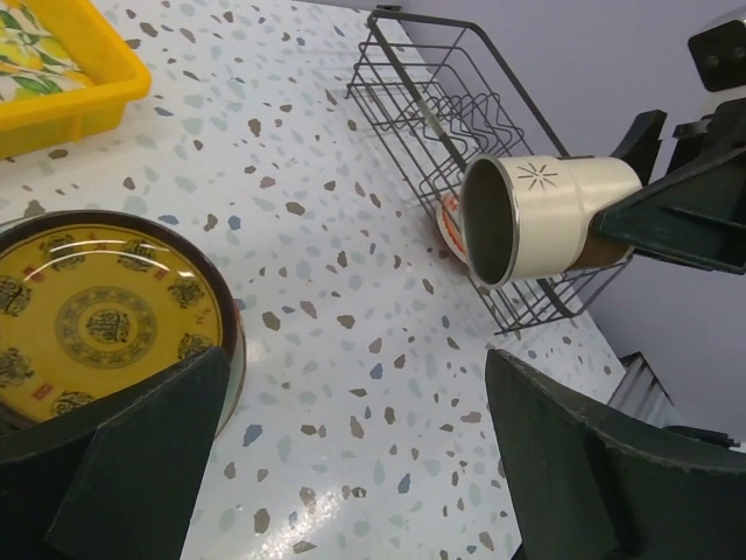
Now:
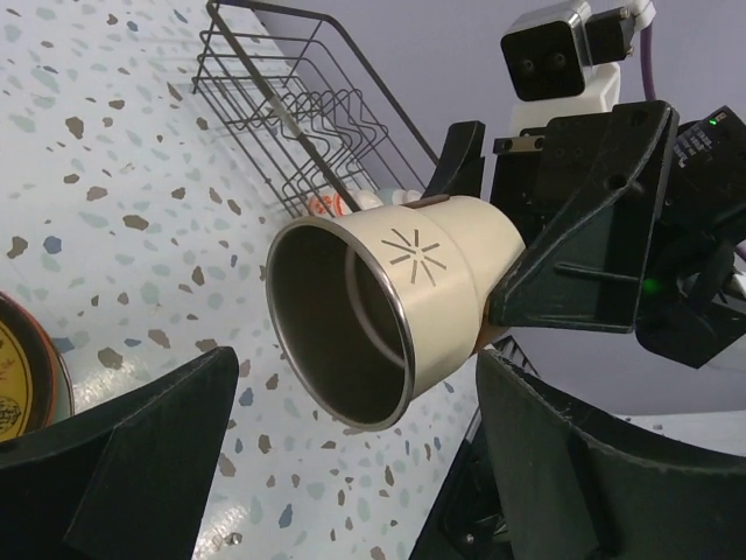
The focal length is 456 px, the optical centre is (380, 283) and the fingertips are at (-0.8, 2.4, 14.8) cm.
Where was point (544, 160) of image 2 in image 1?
[707, 139]
